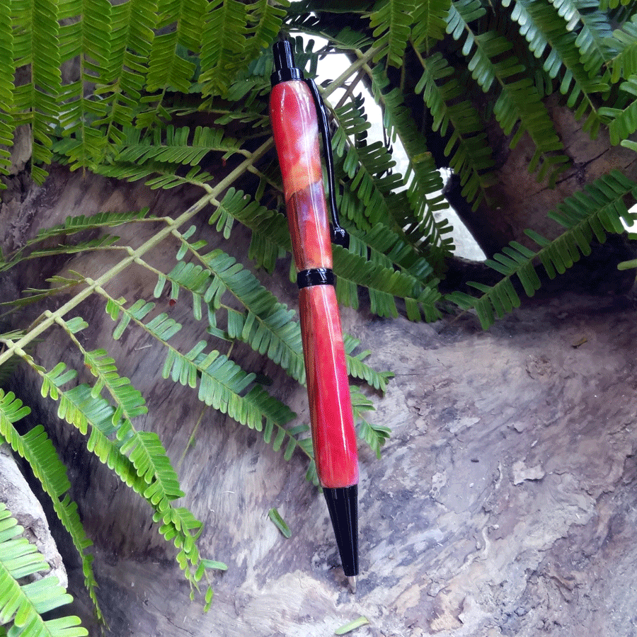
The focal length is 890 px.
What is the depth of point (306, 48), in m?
0.256
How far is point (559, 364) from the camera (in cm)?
25.1
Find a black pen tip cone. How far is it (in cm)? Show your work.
Location: (345, 524)
Edge pixels: (340, 487), (352, 576)
Apparent size = sqrt((352 - 340)**2 + (576 - 487)**2) = 90 px
True size ~ 2.2 cm
Depth = focal length * true size / apparent size = 890 * 2.2 / 90 = 21.8 cm
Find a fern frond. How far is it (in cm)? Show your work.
Location: (115, 457)
Edge pixels: (24, 353), (209, 589)
Apparent size = sqrt((209 - 24)**2 + (589 - 353)**2) = 300 px
True size ~ 7.0 cm
Depth = focal length * true size / apparent size = 890 * 7.0 / 300 = 20.8 cm
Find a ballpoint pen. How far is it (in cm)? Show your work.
Location: (316, 291)
Edge pixels: (287, 44), (354, 588)
Apparent size = sqrt((354 - 287)**2 + (588 - 44)**2) = 548 px
True size ~ 13.7 cm
Depth = focal length * true size / apparent size = 890 * 13.7 / 548 = 22.2 cm
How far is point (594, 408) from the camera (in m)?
0.241
